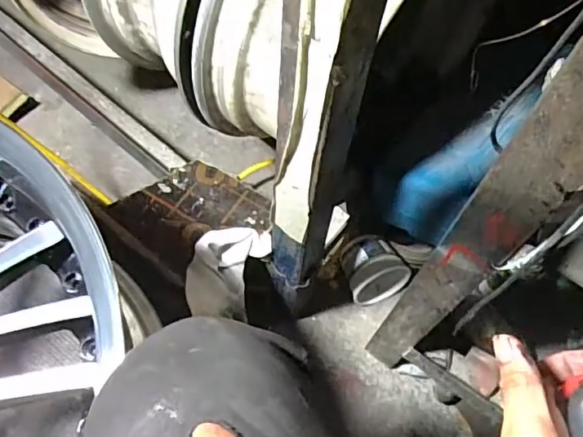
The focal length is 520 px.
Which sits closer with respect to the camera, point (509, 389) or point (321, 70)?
point (509, 389)

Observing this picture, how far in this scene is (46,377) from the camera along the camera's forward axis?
370mm

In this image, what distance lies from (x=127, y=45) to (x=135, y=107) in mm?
331

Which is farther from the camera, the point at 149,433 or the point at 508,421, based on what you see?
the point at 508,421

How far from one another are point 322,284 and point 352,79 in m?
0.513

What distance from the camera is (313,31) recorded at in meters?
0.310

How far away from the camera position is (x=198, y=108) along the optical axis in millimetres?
612

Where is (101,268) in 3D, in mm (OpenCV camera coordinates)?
(-128, 34, 348)

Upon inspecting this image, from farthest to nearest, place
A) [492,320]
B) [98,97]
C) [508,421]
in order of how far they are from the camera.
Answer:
[98,97] → [492,320] → [508,421]

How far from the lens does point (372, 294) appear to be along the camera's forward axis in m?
0.820

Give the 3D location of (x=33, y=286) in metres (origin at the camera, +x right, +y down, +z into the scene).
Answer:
(-0.307, 0.081, 0.613)

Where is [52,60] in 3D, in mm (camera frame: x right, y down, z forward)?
(-406, -269, 876)

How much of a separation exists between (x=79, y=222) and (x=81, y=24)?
0.553 m

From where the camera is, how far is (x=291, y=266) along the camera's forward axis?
620 mm

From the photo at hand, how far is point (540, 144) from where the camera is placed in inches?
11.59

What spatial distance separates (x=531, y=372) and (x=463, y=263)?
0.160 m

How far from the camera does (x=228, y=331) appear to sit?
0.282 meters

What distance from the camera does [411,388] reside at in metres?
0.763

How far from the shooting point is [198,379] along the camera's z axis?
0.243m

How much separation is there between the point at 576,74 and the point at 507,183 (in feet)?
0.315

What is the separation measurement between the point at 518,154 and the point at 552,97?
0.158ft

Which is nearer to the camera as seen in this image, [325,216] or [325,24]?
[325,24]

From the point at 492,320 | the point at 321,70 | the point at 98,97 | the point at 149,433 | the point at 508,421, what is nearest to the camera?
the point at 149,433
